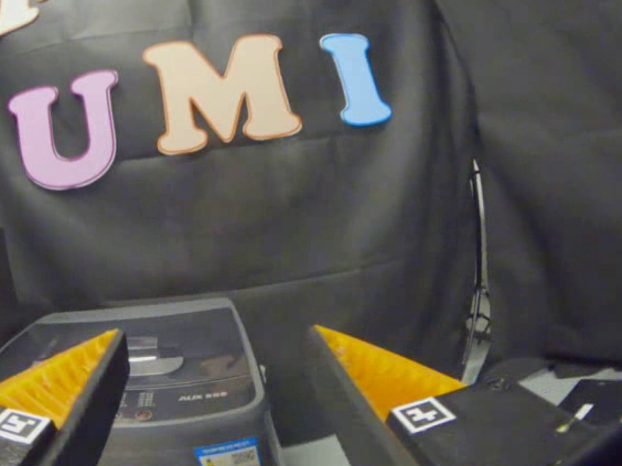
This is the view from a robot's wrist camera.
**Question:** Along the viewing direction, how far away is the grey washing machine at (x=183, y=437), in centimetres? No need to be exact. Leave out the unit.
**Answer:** 29

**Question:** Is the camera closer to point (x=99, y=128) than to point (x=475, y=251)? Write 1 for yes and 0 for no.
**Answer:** 1

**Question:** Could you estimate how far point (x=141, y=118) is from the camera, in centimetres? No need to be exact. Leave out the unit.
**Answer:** 68

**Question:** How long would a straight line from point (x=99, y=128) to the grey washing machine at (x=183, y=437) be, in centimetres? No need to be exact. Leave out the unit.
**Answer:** 72

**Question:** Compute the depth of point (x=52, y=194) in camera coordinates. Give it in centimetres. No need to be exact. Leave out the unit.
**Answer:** 67

